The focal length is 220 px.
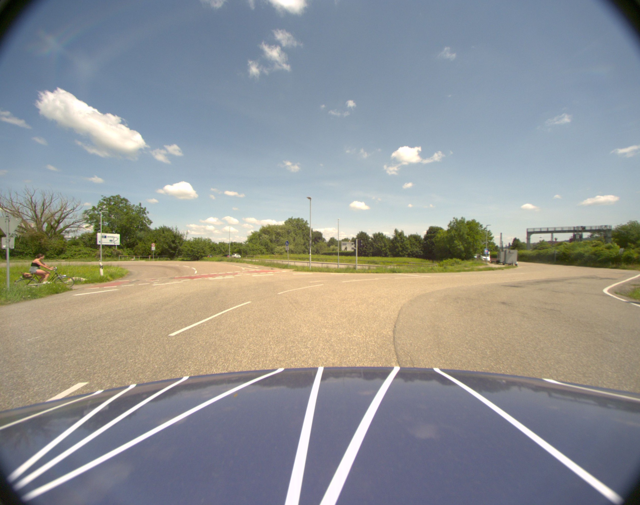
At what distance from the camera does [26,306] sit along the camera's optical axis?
26.1ft

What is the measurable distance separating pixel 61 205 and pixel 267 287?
68475mm

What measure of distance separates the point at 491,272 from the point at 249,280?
21873mm

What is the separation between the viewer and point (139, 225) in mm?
57534

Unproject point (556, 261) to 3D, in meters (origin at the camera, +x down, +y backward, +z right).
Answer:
(1.28, -42.54, 44.62)

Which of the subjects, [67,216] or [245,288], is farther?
[67,216]

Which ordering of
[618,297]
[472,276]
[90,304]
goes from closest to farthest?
1. [90,304]
2. [618,297]
3. [472,276]

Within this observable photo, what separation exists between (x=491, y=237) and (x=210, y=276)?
61812mm

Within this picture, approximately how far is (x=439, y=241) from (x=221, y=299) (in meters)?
56.9

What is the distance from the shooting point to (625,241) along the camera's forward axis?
204 ft

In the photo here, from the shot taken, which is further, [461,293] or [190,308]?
[461,293]

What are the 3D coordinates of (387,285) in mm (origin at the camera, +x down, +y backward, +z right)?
(1508, -11099, 3255)

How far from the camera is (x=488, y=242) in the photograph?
5450 cm

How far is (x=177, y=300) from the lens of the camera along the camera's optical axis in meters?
8.36

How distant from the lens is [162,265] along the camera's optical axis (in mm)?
30822

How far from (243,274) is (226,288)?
684cm

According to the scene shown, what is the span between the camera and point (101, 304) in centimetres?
813

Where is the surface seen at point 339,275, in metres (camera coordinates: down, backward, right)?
(1.50, -16.72, 1.36)

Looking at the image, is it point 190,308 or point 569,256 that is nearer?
point 190,308

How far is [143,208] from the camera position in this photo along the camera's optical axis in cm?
5625

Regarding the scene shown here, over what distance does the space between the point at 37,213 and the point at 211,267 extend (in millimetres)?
55932

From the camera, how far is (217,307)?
283 inches

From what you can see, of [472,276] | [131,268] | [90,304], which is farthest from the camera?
[131,268]
